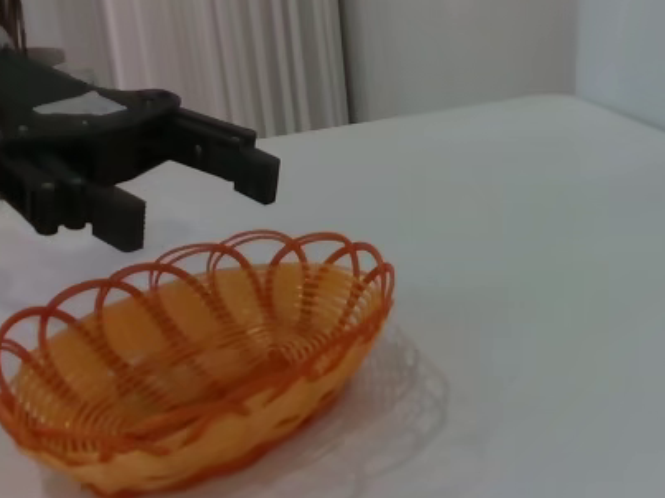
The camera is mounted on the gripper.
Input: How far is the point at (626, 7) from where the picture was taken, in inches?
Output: The depth is 31.6 inches.
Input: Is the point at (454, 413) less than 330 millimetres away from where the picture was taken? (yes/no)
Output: No
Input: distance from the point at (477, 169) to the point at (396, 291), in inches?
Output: I'd say 8.2 inches.
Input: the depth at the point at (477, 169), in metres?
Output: It's roughly 0.722 metres from the lens.
